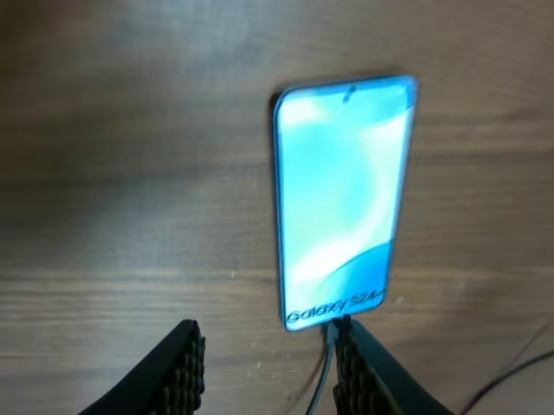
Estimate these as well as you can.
Relative to the camera, point (87, 217) sits at a depth of 173mm.
In the comparison between point (383, 66) and point (214, 60), the closer to the camera is point (214, 60).
The distance from the camera to point (461, 59) comes out to 202mm.
Point (455, 317) lies at roughly 322mm from the camera.
Ranking point (473, 112) and point (322, 98) by depth, the farther comes out as point (473, 112).
A string stretched from point (473, 112) to point (214, 60) would measure 154mm.
